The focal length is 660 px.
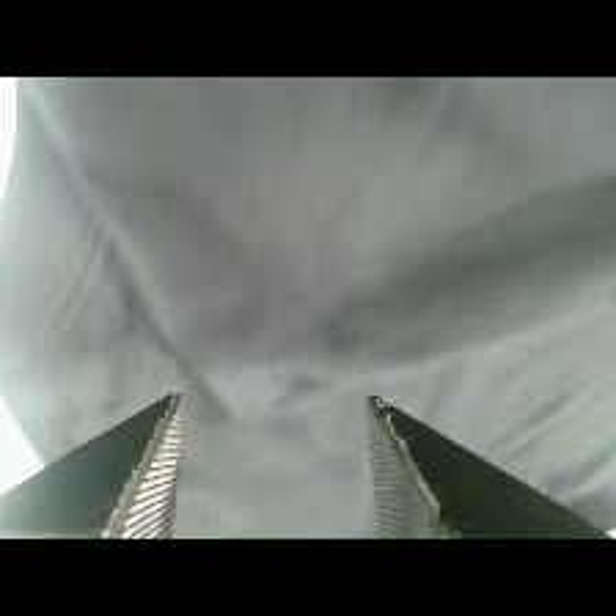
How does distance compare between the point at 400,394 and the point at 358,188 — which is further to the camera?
the point at 400,394

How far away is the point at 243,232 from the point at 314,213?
0.021 m

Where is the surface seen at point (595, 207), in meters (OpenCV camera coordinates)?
(0.102, -0.037, 0.219)

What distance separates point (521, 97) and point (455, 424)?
14.4 centimetres

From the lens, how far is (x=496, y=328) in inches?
9.62

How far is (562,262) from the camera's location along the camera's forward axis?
9.13 inches

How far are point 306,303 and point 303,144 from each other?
0.177 ft

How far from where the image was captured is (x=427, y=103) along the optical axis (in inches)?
6.84

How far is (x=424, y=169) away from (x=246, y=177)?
52 millimetres

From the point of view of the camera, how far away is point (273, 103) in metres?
0.161

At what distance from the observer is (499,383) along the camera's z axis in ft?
0.882

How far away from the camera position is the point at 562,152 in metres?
0.199

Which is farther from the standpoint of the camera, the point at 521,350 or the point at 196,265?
the point at 521,350

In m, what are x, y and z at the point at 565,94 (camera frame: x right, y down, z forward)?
(0.078, -0.063, 0.185)

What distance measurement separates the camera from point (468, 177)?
194 mm

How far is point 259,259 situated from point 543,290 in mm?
111

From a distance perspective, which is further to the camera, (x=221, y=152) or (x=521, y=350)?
(x=521, y=350)

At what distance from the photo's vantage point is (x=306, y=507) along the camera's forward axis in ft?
0.949

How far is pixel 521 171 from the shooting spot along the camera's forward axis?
0.654 ft

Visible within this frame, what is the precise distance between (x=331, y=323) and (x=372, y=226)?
0.036 m

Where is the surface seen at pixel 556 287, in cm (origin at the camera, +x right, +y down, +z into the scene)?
(9.8, -1.1, 24.0)
